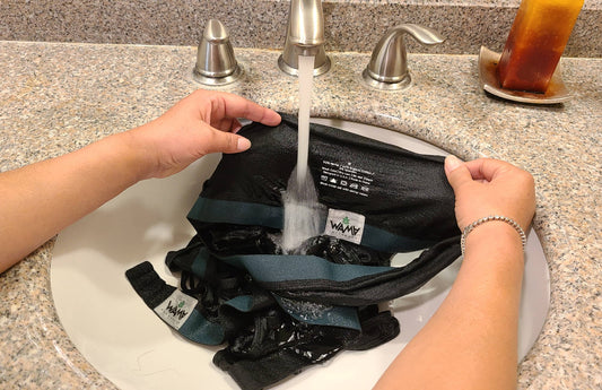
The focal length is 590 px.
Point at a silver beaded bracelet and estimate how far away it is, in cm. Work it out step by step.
Location: (488, 219)
Opposite edges: (462, 232), (520, 226)
Apparent span = √((520 − 462)² + (232 − 226)²) = 58 px
Real span ≈ 5.7 cm
Depth = focal length × real span / apparent span = 590 × 5.7 / 58 = 58.0 cm
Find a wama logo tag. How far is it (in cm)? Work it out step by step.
Location: (345, 225)
Opposite edges: (326, 219), (363, 231)
Apparent span = √((363 − 326)² + (231 − 219)²) = 39 px
Real span ≈ 4.7 cm
Depth = focal length × real span / apparent span = 590 × 4.7 / 39 = 71.1 cm
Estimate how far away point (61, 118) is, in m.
0.714
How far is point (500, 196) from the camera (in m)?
0.593
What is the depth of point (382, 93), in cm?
78.0
